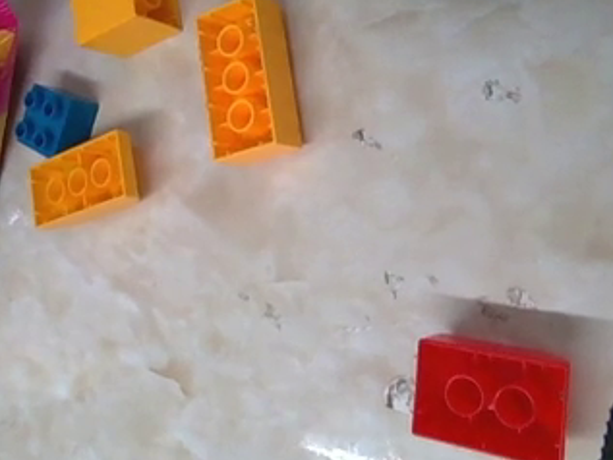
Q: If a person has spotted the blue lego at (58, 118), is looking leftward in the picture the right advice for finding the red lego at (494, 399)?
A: No
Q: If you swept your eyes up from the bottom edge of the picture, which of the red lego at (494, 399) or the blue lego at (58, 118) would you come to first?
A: The red lego
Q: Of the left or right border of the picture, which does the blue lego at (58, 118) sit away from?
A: Right
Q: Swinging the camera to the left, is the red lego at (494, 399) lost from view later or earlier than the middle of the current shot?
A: Earlier
